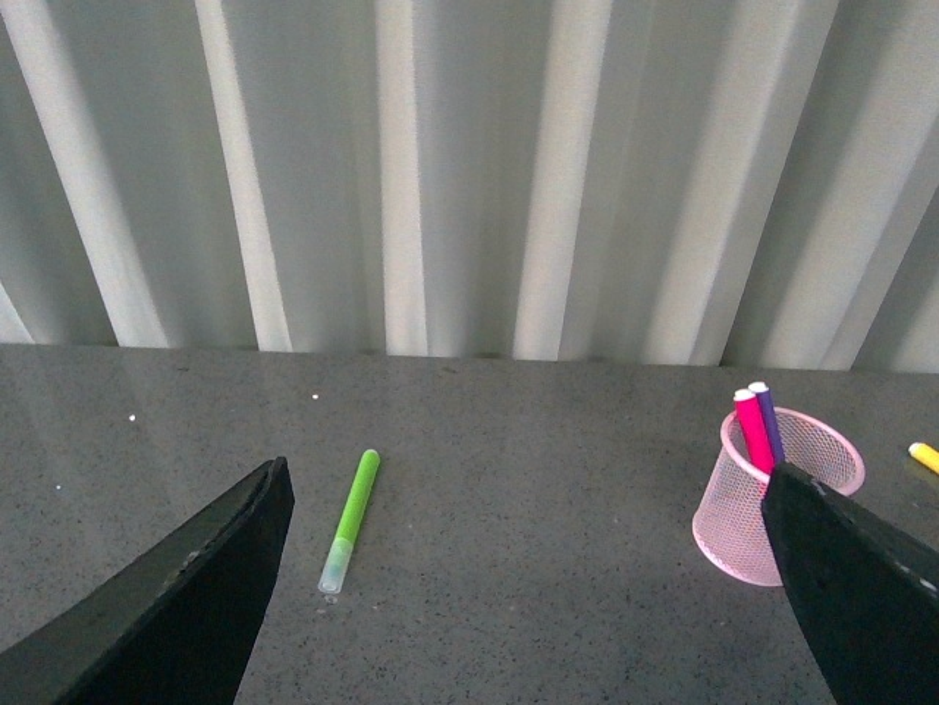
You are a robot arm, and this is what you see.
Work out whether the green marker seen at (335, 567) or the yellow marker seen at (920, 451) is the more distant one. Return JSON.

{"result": "yellow marker"}

